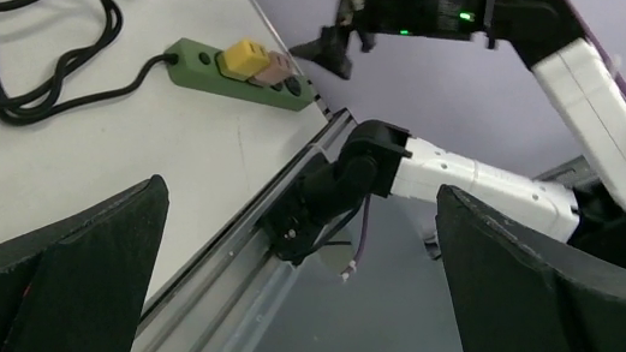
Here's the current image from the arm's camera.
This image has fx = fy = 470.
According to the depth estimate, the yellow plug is twenty-one inches from the camera.
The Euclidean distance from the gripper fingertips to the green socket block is fifteen inches.
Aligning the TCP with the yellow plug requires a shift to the left.
